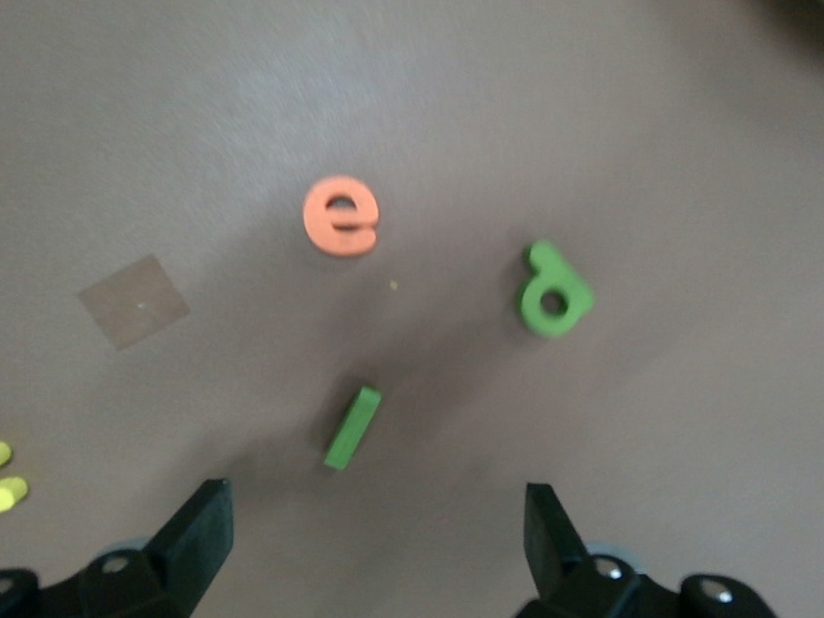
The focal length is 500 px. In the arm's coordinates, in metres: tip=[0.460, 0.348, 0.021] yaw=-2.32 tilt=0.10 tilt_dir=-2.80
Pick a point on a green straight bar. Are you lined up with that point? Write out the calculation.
Green straight bar: at (350, 426)
Where the gripper would land: (379, 453)
Offset right in the picture ≈ -0.010 m
Offset up in the picture ≈ 0.015 m
Picture right, in the arm's axes = (cos(yaw), sin(yaw)) = (cos(-2.32), sin(-2.32)) = (-0.681, -0.732)
Picture up, in the arm's axes = (-sin(yaw), cos(yaw)) = (0.732, -0.681)
Move = offset right * picture right + offset up * picture up = -0.010 * (-0.681, -0.732) + 0.015 * (0.732, -0.681) = (0.018, -0.003) m
Target = tip + move = (0.460, 0.348) + (0.018, -0.003) = (0.478, 0.345) m
Length of the move = sqrt(0.018^2 + (-0.003)^2) = 0.018 m
Lined up (within 0.02 m)? 0.018 < 0.02, so yes
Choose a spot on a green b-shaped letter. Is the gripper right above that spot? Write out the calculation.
Green b-shaped letter: at (554, 291)
Where the gripper would land: (379, 453)
Offset right in the picture ≈ 0.067 m
Offset up in the picture ≈ 0.062 m
Picture right, in the arm's axes = (cos(yaw), sin(yaw)) = (cos(-2.32), sin(-2.32)) = (-0.681, -0.732)
Picture up, in the arm's axes = (-sin(yaw), cos(yaw)) = (0.732, -0.681)
Move = offset right * picture right + offset up * picture up = 0.067 * (-0.681, -0.732) + 0.062 * (0.732, -0.681) = (0.000, -0.091) m
Target = tip + move = (0.460, 0.348) + (0.000, -0.091) = (0.460, 0.257) m
Length of the move = sqrt(0.000^2 + (-0.091)^2) = 0.091 m
Lined up (within 0.02 m)? 0.091 >= 0.02, so no
